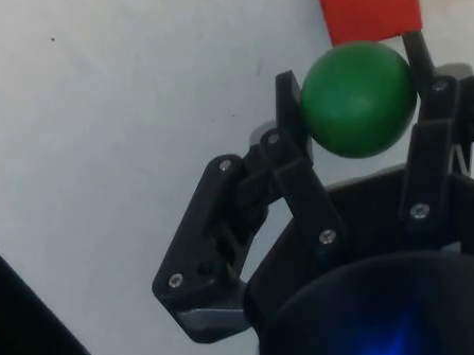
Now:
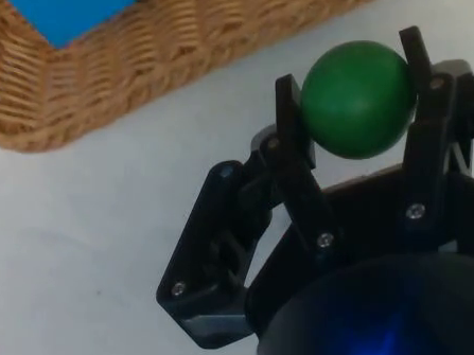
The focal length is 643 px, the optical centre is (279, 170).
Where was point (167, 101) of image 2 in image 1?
out of view
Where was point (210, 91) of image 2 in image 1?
out of view
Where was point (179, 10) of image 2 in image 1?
out of view
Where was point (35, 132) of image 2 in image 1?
out of view
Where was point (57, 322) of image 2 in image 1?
out of view
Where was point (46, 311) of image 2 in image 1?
out of view
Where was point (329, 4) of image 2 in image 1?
out of view
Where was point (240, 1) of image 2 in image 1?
out of view
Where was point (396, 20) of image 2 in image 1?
out of view
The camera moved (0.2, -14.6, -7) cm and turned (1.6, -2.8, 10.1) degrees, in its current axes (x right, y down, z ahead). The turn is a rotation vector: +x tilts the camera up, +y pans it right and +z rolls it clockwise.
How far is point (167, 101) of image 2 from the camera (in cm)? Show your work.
In image 1: out of view, so can't triangulate
Depth by eye: about 39.7 cm
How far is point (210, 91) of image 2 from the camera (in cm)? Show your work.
In image 1: out of view, so can't triangulate
Depth by eye: about 39.1 cm
